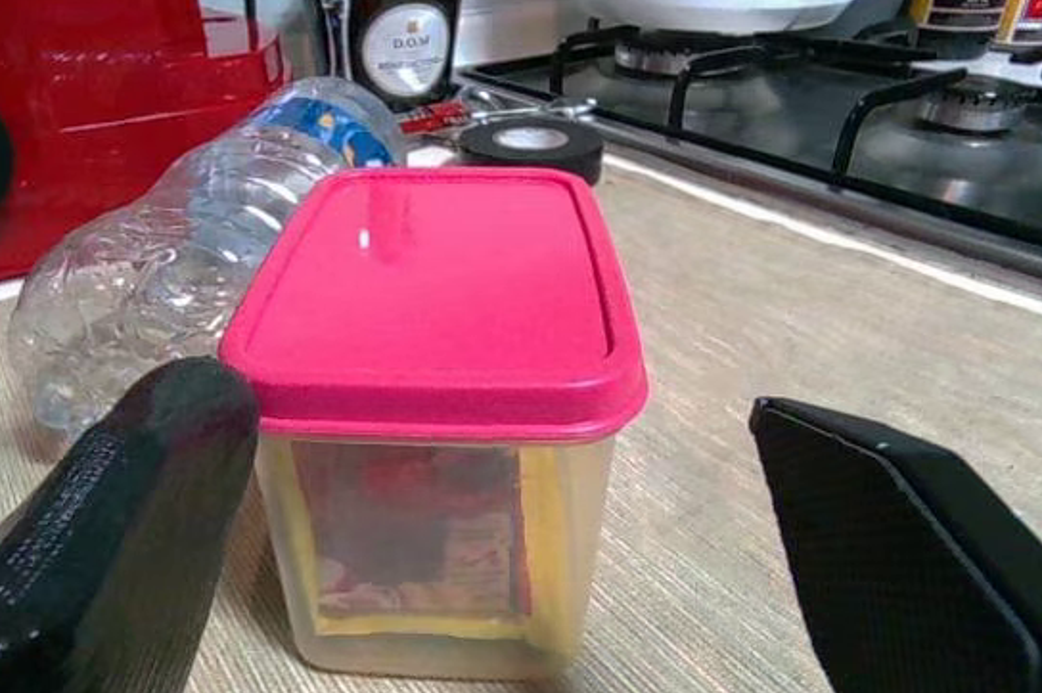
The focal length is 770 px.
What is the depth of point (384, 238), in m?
0.158
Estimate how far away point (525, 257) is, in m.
0.151
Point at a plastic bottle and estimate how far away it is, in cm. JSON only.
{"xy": [184, 251], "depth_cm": 18.7}
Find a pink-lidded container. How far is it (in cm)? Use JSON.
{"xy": [441, 424], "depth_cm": 11.3}
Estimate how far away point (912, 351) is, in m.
0.242
